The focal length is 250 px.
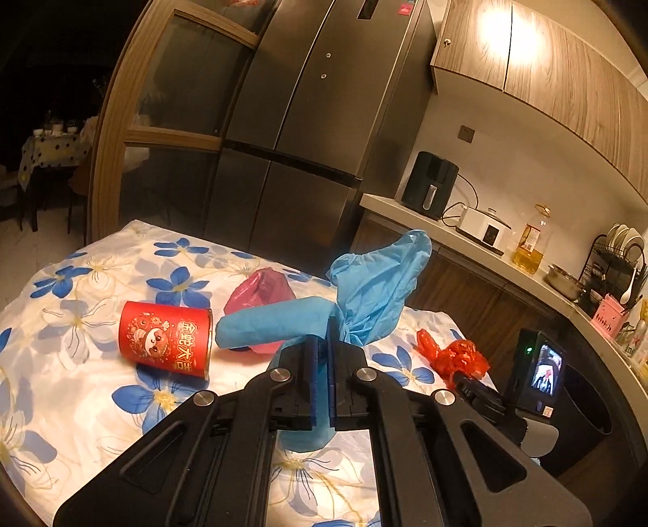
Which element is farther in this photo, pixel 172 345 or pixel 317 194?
pixel 317 194

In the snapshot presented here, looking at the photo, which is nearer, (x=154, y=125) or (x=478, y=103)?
(x=154, y=125)

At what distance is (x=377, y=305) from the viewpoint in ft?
0.484

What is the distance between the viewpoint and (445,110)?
1122mm

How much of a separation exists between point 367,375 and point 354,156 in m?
0.803

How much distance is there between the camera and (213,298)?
31.2cm

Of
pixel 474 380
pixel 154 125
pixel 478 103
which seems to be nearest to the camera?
pixel 474 380

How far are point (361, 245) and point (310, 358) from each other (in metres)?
0.897

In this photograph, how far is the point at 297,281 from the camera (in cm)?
44.2

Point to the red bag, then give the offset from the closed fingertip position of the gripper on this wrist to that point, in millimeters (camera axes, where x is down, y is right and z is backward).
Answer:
(457, 358), offset (102, 199, -180)

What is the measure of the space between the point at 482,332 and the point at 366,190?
2.355ft

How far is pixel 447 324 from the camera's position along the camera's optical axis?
516 mm

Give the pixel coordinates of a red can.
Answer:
(166, 338)

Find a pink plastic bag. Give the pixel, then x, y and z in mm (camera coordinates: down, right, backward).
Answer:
(259, 290), at (23, -58, -225)

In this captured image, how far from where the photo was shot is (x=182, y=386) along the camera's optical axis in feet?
0.583

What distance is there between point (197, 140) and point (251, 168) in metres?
0.329

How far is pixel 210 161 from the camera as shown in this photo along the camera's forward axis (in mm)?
1121

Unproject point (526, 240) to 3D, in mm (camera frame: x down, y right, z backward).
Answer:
(-119, 988, -910)

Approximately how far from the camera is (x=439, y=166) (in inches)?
40.69

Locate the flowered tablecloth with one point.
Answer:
(60, 307)

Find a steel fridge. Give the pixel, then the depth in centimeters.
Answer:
(307, 134), 82.3 centimeters

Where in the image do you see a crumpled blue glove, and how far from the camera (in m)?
(364,292), 0.149 m

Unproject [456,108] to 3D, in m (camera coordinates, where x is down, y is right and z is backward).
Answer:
(-0.907, 0.774, -1.088)
